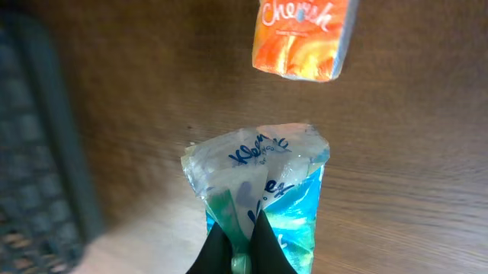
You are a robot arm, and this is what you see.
**Question:** Figure out the distance from the fingertips to the packet @ x=303, y=27. (Unit: inches) Roughly is fine.
**Answer:** Approximately 4 in.

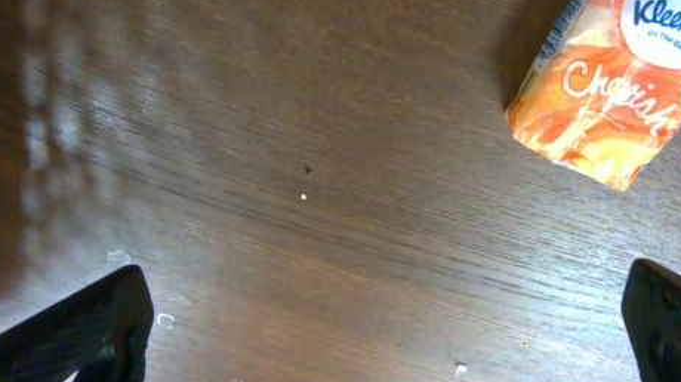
**Question:** Figure out the distance from the fingertips to the packet. (Unit: inches) Roughly is fine.
**Answer:** Approximately 5 in.

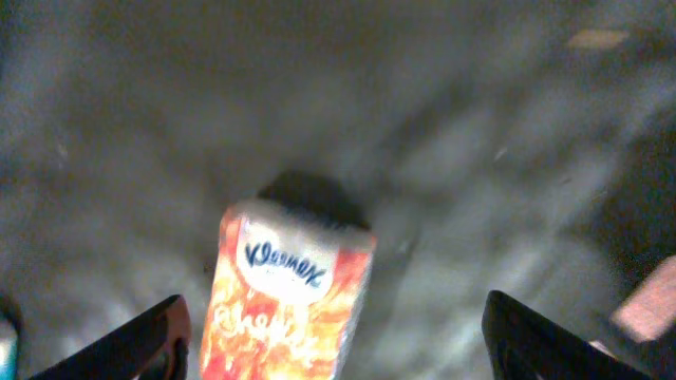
**Question:** Figure out the distance from the fingertips to the packet @ x=297, y=247. (Unit: inches) Roughly is fine.
**Answer:** Approximately 1 in.

